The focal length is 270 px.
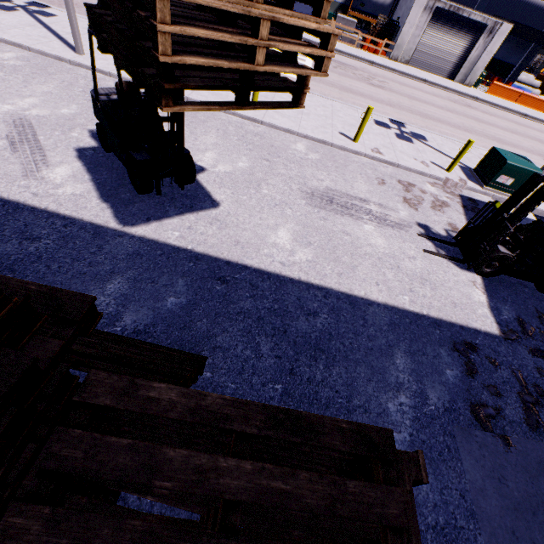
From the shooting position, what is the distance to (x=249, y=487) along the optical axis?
142cm

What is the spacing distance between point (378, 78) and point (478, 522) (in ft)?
83.3

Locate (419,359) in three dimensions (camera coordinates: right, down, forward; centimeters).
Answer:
(248, 148, 457)

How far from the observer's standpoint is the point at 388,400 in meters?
3.97

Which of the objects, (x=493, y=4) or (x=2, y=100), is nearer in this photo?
(x=2, y=100)

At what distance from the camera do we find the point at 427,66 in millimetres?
27234

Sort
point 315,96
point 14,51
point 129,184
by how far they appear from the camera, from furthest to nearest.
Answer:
1. point 315,96
2. point 14,51
3. point 129,184

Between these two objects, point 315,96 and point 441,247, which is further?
point 315,96

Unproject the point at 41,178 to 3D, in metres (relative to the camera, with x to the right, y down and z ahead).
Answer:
(-4.45, -1.79, 5.24)

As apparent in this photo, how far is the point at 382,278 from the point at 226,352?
11.9 feet

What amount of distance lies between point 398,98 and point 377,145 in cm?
1080

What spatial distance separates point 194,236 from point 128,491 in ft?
12.9

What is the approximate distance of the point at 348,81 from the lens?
17.6 meters

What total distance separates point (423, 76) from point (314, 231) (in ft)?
92.8

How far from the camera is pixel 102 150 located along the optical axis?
248 inches

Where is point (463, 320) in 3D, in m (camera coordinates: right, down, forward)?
(3.84, 0.96, 5.45)

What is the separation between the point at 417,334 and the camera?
16.2ft

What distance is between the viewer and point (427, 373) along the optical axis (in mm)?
4438

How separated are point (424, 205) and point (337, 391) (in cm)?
693

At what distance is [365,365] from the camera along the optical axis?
4266 mm

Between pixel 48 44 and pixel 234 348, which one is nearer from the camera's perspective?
pixel 234 348

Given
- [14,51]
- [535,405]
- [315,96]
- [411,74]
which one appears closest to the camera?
[535,405]

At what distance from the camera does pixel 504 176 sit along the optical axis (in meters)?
9.62
